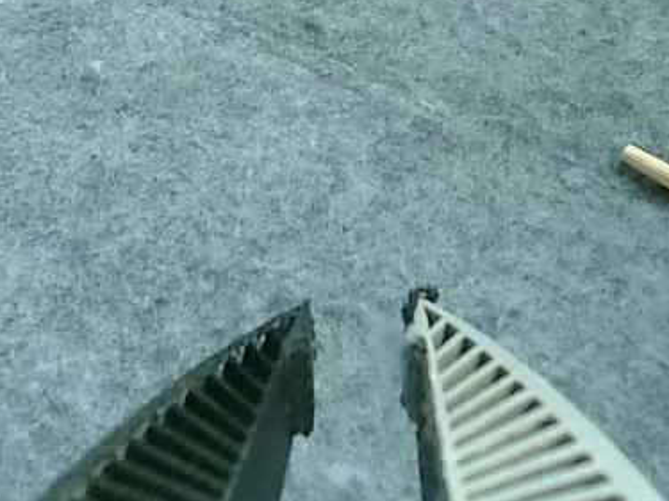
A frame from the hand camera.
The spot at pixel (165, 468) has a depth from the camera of 4 in.
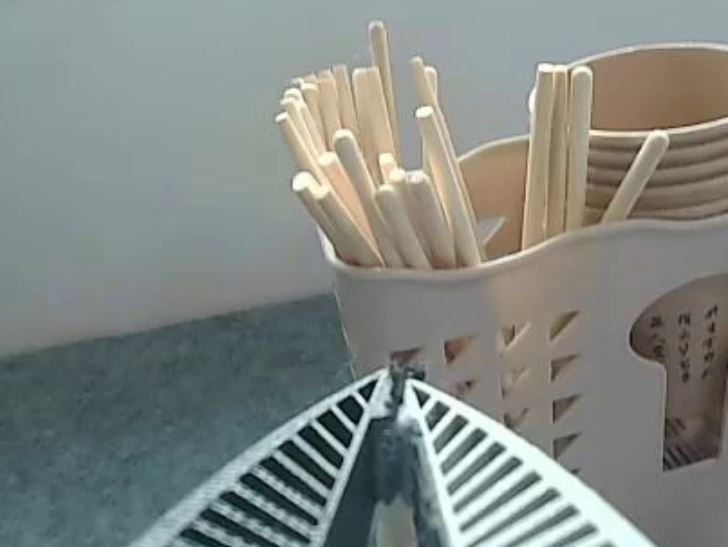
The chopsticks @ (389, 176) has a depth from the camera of 8 in.
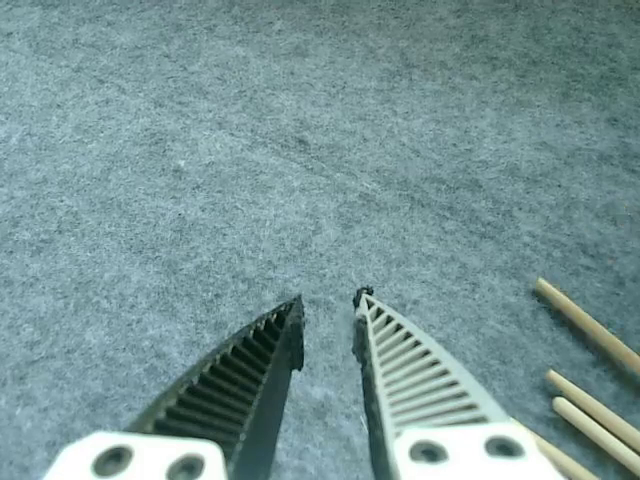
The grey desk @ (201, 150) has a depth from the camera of 9 in.
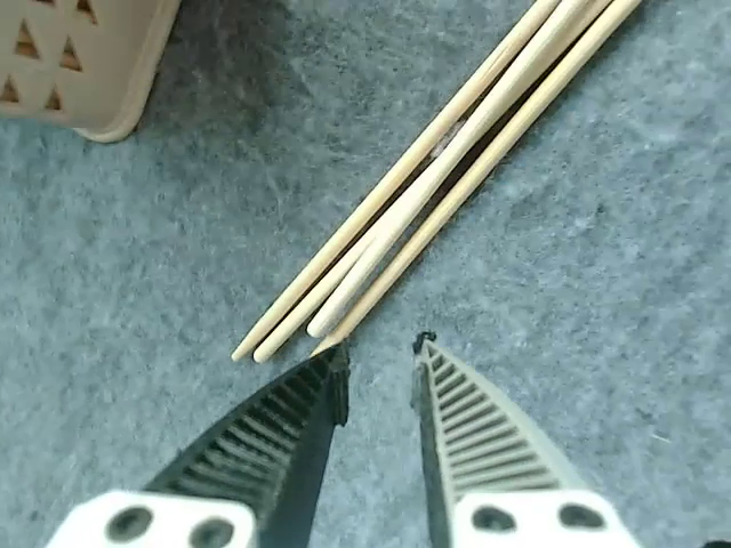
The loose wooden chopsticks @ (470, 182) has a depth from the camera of 6 in.
